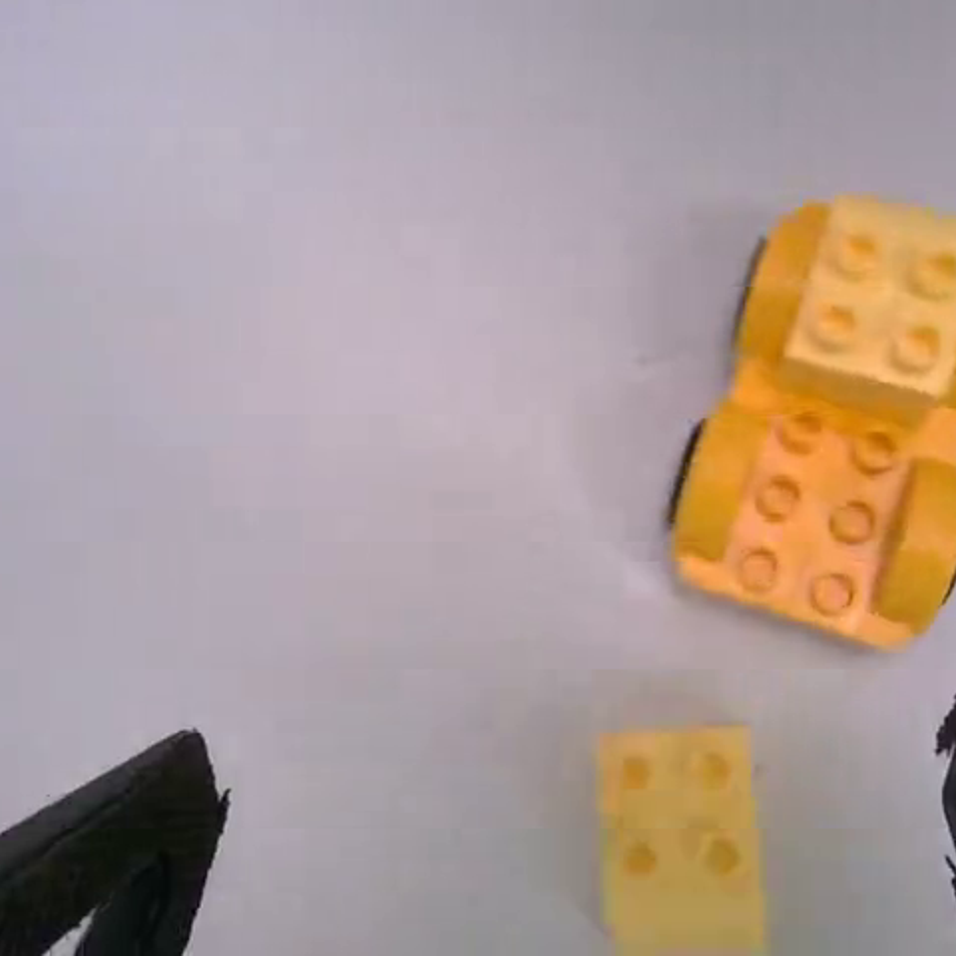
How far forward until the jaws are level with the small yellow block at (682, 847)?
Answer: 1.4 in.
Camera view: the small yellow block at (682, 847) left or right of the gripper?
Answer: Right.
